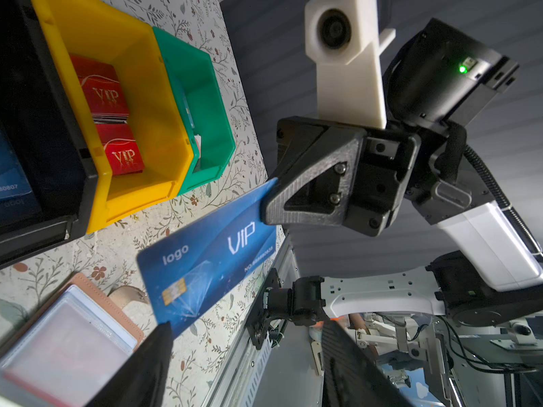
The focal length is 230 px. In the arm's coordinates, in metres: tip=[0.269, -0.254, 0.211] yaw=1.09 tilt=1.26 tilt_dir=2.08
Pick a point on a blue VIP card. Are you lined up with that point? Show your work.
Blue VIP card: at (199, 262)
Where the gripper would land if lowered straight down: (33, 332)
Offset right in the image ≈ -0.009 m, after correcting for the viewing angle (in raw pixels, the point is right of the landing spot)
Offset up in the image ≈ 0.029 m
Image right, in the arm's axes = (cos(yaw), sin(yaw)) = (cos(1.09), sin(1.09)) = (0.462, 0.887)
Image up, in the arm's axes = (-sin(yaw), cos(yaw)) = (-0.887, 0.462)
Move = offset right * image right + offset up * image up = -0.009 * (0.462, 0.887) + 0.029 * (-0.887, 0.462) = (-0.030, 0.005) m
Goal = tip + move = (0.269, -0.254) + (-0.030, 0.005) = (0.239, -0.249) m
Length of the move = sqrt((-0.030)^2 + 0.005^2) = 0.030 m
Lined up (within 0.02 m)? 0.030 >= 0.02, so no
